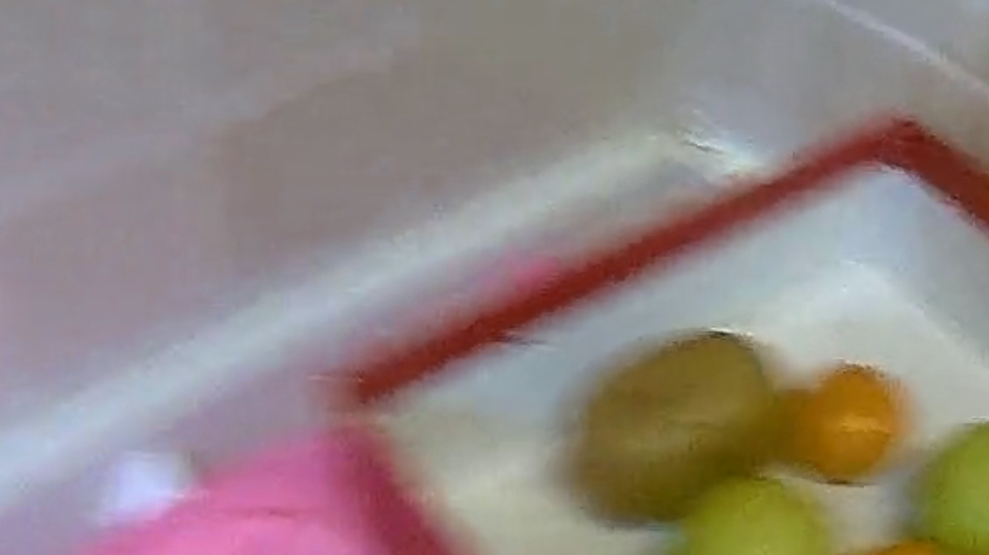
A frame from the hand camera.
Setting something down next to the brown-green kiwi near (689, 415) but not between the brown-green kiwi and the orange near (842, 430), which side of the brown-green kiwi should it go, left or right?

left

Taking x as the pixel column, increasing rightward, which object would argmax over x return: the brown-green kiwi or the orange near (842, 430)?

the orange

